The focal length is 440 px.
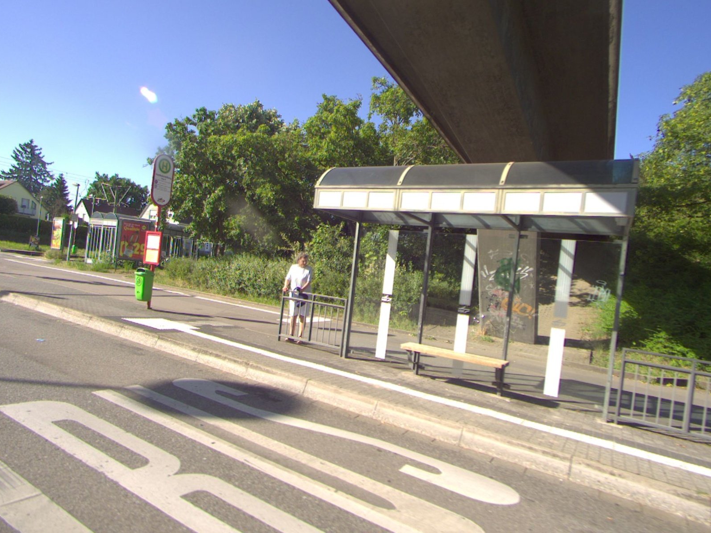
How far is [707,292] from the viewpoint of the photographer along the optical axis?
1244cm

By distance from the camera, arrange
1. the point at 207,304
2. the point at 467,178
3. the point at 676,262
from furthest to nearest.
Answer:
the point at 676,262
the point at 207,304
the point at 467,178

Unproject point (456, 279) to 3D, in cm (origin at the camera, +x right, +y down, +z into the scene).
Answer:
(361, 45, 1574)

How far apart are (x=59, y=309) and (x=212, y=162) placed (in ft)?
34.3

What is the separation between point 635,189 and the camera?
14.6 ft

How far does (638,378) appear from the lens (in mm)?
9116

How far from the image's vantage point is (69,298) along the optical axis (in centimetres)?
1043

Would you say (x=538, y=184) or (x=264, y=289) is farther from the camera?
(x=264, y=289)

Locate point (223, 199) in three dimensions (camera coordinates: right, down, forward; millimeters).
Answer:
(-4764, -2304, 15782)

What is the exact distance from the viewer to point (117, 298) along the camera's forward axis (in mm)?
11831

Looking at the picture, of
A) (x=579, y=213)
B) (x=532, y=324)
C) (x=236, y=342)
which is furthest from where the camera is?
(x=532, y=324)

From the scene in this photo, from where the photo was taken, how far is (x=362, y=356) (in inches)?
308

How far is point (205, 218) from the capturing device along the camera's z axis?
17.7 m

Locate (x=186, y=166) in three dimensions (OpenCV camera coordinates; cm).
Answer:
(-676, -385, 1759)

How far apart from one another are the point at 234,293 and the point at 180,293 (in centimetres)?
190

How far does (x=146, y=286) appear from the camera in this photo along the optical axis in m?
10.0

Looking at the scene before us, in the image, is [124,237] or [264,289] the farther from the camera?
[124,237]

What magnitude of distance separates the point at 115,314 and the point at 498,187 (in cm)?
765

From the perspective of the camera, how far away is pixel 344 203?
6103mm

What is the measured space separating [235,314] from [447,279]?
757 cm

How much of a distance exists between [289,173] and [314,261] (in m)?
6.01

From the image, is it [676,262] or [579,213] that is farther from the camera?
[676,262]

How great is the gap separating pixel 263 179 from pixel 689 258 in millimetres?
15294
